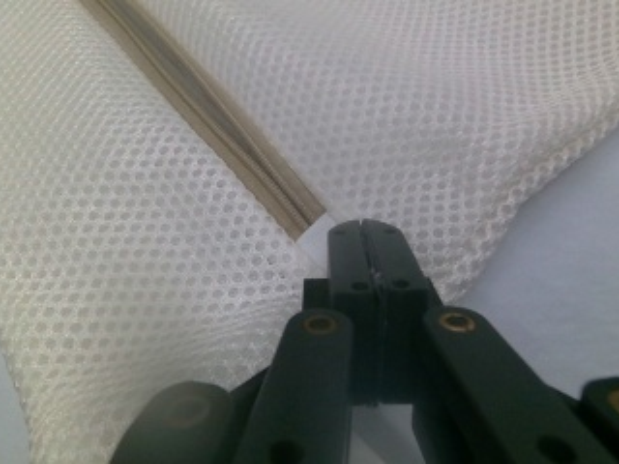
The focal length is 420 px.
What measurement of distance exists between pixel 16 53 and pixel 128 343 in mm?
131

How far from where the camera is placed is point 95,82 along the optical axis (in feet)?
0.467

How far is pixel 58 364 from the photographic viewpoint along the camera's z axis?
0.305 ft

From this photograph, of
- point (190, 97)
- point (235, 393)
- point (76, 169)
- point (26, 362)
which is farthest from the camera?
point (190, 97)

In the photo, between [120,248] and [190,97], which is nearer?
[120,248]

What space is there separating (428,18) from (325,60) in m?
0.059

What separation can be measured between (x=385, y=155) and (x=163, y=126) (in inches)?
2.58

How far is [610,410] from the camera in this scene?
0.052 metres

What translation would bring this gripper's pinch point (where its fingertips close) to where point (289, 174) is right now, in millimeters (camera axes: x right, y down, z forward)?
(-18, -25, 8)

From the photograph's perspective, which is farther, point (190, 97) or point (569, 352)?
point (190, 97)

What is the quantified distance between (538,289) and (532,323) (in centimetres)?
1.1

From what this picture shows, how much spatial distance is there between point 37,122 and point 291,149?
8.0 centimetres

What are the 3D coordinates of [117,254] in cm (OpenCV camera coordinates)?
(-4.6, 0.5, 10.3)

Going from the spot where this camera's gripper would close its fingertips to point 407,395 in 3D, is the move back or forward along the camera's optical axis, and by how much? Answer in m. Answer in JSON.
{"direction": "back", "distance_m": 0.035}

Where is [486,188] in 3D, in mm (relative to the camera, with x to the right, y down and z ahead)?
(47, -11, 108)

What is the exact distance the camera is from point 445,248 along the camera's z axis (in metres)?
0.102

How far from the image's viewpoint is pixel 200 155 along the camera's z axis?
117mm

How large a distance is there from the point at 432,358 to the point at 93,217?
87mm

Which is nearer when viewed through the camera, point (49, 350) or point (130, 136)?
point (49, 350)

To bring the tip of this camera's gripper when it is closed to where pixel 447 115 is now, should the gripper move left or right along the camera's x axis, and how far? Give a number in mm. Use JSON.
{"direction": "right", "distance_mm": 27}

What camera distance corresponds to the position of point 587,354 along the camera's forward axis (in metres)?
0.111

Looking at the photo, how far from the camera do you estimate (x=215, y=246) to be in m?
0.104

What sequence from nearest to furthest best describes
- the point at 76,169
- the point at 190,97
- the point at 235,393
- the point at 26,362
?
1. the point at 235,393
2. the point at 26,362
3. the point at 76,169
4. the point at 190,97

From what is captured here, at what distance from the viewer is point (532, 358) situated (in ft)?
0.369

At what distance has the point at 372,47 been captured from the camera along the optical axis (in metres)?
0.146

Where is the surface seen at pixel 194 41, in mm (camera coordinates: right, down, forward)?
(-42, -70, 156)

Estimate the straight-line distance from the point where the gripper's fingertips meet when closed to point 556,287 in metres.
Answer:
0.062
